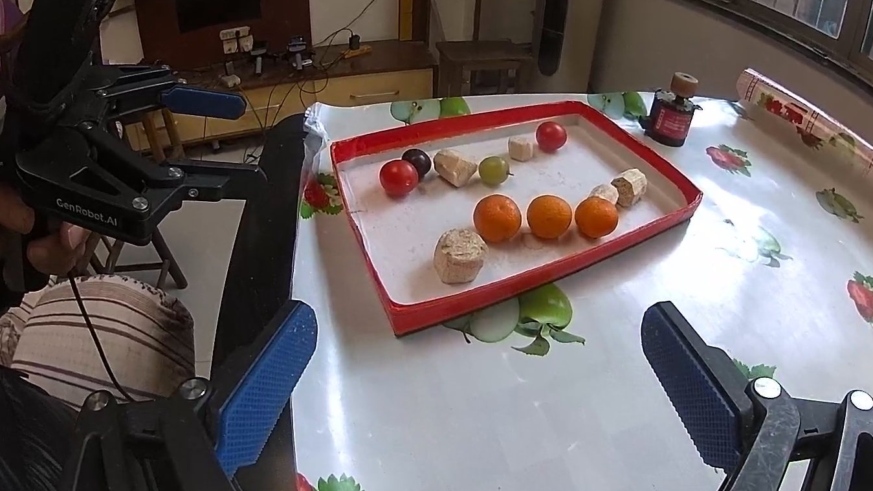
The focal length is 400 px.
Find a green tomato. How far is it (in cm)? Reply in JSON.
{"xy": [543, 305], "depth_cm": 26.3}
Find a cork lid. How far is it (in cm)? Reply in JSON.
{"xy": [684, 83], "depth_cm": 42.8}
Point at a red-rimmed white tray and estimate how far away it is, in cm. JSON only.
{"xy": [396, 233], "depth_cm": 30.7}
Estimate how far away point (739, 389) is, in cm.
6.3
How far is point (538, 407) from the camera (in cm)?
20.2
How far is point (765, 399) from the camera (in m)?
0.058
